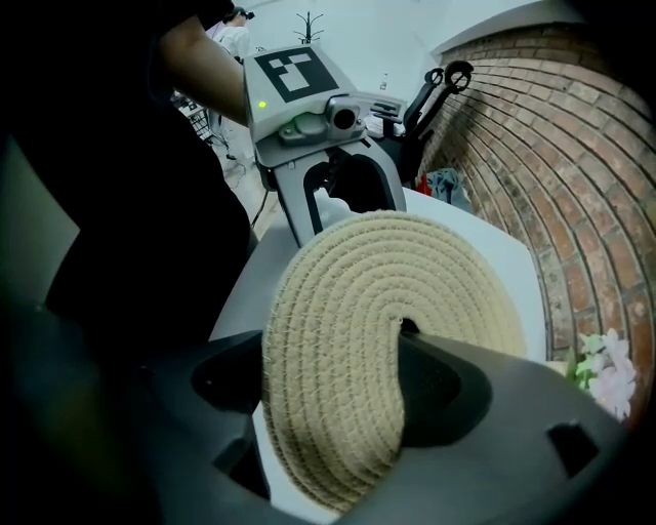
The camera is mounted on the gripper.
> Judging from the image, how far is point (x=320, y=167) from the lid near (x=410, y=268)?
About 11 cm.
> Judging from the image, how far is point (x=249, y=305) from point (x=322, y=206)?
About 19 cm.
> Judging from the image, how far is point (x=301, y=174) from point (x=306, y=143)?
About 3 cm.
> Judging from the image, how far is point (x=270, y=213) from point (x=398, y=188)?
About 137 cm.
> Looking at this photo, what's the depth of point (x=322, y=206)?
About 26 cm.
